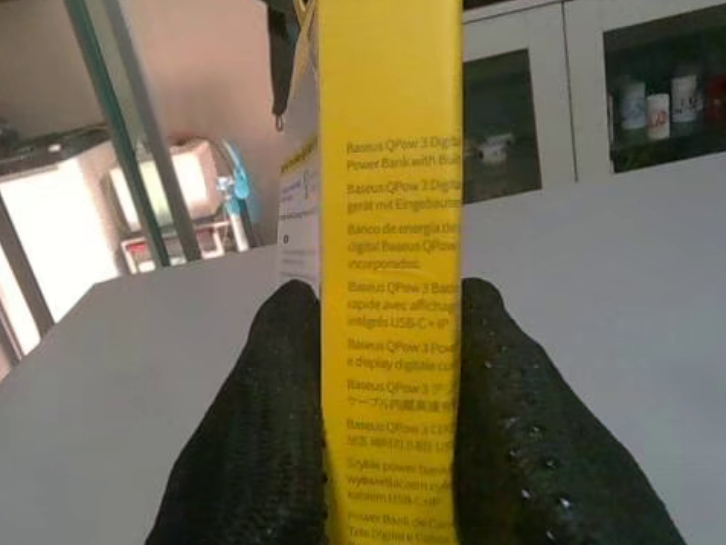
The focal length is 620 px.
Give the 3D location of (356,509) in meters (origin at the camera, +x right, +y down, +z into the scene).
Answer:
(-0.001, 0.028, 0.072)

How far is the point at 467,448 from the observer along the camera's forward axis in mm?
70

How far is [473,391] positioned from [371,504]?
0.058 ft

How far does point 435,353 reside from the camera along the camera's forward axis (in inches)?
2.79

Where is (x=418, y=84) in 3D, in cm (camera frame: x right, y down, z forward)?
(0.6, -2.2, 7.2)

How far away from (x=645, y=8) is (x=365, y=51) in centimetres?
109.0

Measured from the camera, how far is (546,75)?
1024mm

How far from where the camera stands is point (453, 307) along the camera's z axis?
7.1 centimetres

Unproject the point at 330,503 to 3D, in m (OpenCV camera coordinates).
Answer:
(-0.004, 0.027, 0.073)

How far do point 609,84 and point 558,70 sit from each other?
9.5 cm

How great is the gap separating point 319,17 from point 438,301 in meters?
0.036

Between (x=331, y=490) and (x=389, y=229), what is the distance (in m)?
0.031

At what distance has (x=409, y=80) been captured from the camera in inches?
2.83

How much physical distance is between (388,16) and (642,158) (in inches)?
45.22

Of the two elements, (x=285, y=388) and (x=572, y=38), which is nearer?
(x=285, y=388)

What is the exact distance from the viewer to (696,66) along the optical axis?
3.431 ft

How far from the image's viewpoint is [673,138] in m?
1.095

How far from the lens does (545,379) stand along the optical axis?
7.0 cm

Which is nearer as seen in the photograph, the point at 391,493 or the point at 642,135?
the point at 391,493

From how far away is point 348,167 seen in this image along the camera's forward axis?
0.240 feet

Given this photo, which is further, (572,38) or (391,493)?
(572,38)
